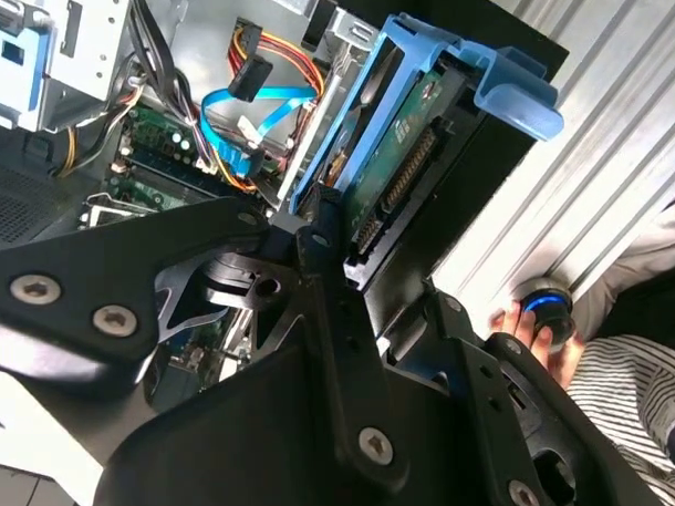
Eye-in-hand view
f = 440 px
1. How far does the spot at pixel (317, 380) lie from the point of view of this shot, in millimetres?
75 mm.
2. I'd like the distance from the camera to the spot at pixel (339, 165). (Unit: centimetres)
17.1 cm.
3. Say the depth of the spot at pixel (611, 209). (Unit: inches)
18.4 in.
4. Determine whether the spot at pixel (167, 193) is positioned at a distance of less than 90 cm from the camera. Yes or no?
Yes.
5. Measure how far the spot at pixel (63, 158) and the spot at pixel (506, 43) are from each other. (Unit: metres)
0.403 m.
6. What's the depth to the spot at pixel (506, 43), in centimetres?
22.7 cm.
